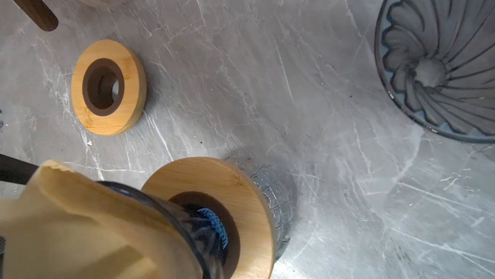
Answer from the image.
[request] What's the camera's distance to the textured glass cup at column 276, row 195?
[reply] The picture puts the textured glass cup at column 276, row 195 at a depth of 242 mm.
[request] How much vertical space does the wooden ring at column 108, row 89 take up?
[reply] As it sits, the wooden ring at column 108, row 89 is 28 mm tall.
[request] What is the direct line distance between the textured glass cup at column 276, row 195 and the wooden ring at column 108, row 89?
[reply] The textured glass cup at column 276, row 195 and the wooden ring at column 108, row 89 sit about 235 mm from each other.
